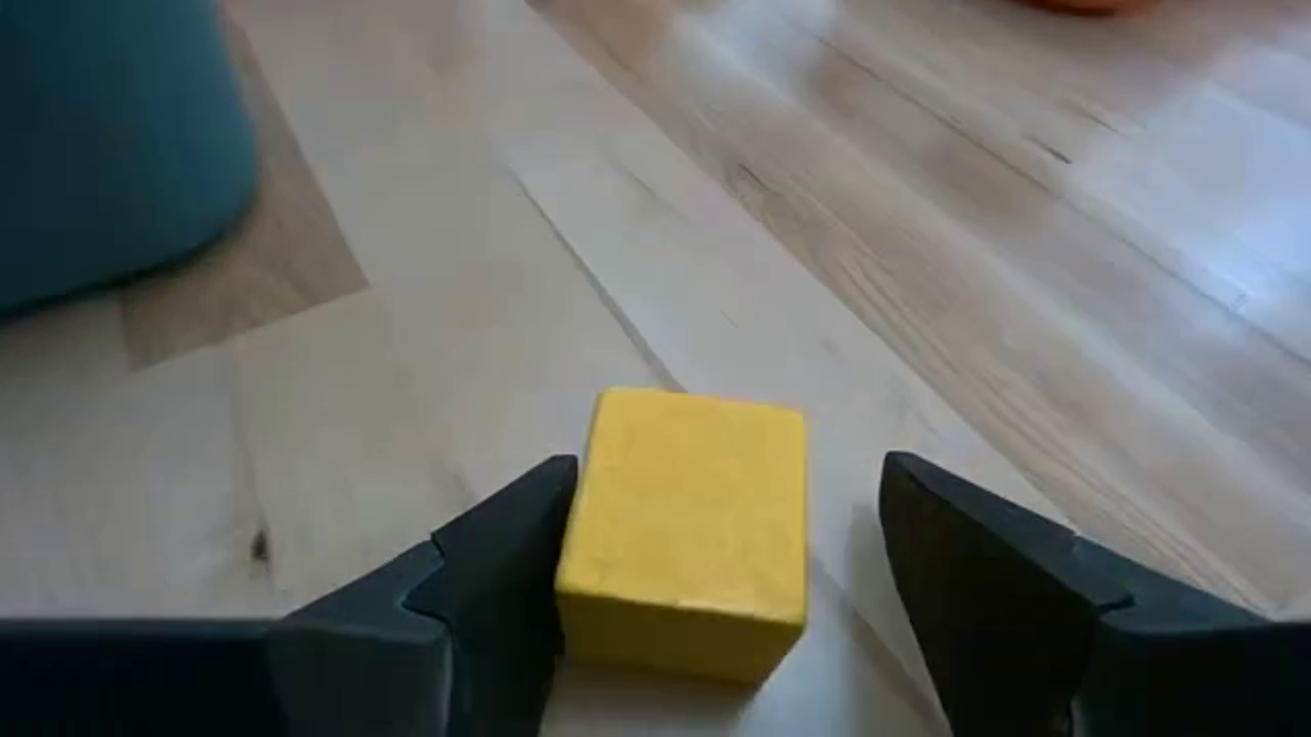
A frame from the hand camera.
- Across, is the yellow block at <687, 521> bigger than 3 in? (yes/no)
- No
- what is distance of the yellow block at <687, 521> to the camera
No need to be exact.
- Somewhere near 8 cm.
